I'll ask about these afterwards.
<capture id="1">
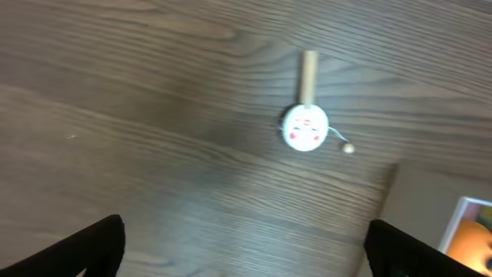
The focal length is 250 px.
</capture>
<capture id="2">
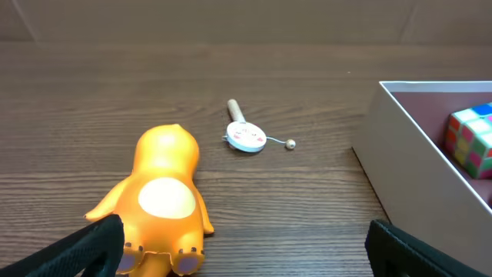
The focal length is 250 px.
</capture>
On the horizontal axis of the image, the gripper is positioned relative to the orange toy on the right.
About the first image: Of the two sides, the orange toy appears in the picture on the right.
